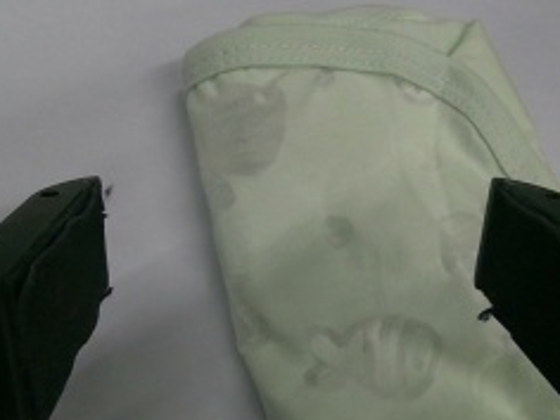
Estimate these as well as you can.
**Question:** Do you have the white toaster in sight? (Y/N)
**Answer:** N

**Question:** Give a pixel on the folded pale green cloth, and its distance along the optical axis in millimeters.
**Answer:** x=352, y=269, 125 mm

